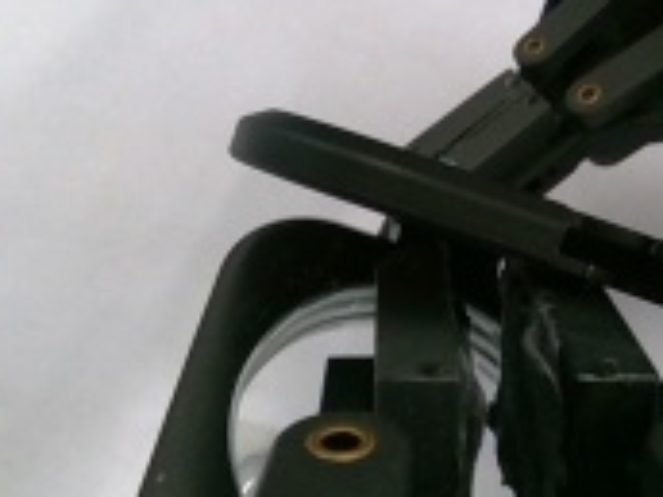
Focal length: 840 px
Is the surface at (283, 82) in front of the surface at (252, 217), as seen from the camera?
No.
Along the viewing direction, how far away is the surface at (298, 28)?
12.2 inches.
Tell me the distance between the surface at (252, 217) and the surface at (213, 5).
3.8 inches.
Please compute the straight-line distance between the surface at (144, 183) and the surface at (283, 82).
2.7 inches.
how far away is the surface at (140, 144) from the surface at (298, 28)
3.3 inches.
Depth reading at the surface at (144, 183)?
9.8 inches.
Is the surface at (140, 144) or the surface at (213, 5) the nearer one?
The surface at (140, 144).
